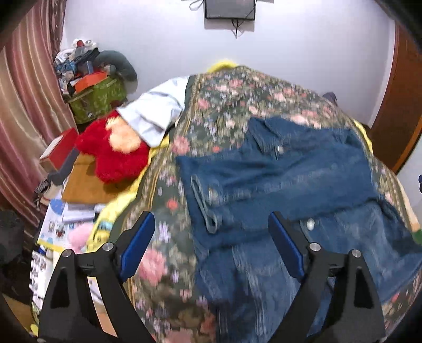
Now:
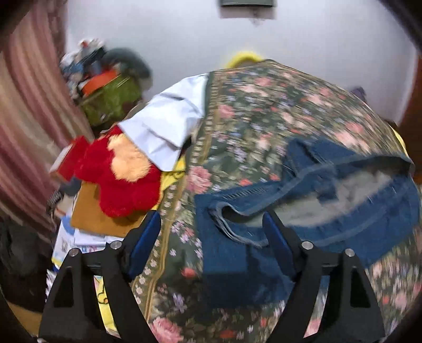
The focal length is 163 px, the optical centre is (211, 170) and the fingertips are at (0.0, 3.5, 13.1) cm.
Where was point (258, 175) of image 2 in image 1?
[226, 144]
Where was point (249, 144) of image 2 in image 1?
[220, 125]
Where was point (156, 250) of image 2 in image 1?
[145, 194]
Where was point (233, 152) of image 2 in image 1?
[208, 129]
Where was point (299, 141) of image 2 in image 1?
[258, 119]
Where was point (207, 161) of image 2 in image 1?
[187, 134]
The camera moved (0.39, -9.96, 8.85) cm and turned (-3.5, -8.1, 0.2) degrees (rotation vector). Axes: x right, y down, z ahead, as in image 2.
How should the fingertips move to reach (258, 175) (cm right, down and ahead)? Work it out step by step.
Same point in image 1: (226, 144)
Lens distortion: small
Corrected for the turn = (226, 144) rotated by (3.5, 8.1, -0.2) degrees = (250, 133)
Shift in y = 133 - 175 = -42 px
Pixels from centre = 133 - 170 = -37 px
Depth = (focal length * move down - pixels from centre * move ahead) / shift = (163 * (-9.96) - (-37) * 8.85) / (-42) = (-1623.48 - (-327.45)) / (-42) = -1296.03 / (-42) = 30.9 cm
Right of the camera ≈ 9.3 cm
Down from the camera ≈ 1.0 cm
From the fingertips = (right, down, depth) - fingertips = (9.3, 1.0, 30.9) - (0.0, 3.5, 13.1) = (9.3, -2.5, 17.8) cm
Would closing now pinch that exact spot? no
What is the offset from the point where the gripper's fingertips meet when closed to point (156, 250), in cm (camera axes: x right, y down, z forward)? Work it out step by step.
Same point in image 1: (145, 194)
Lens distortion: too large to triangulate
Estimated depth ≈ 22.9 cm
Right of the camera ≈ -8.9 cm
Down from the camera ≈ 13.0 cm
From the fingertips = (right, down, depth) - fingertips = (-8.9, 13.0, 22.9) - (0.0, 3.5, 13.1) = (-8.9, 9.5, 9.8) cm
Would closing now pinch that exact spot? no
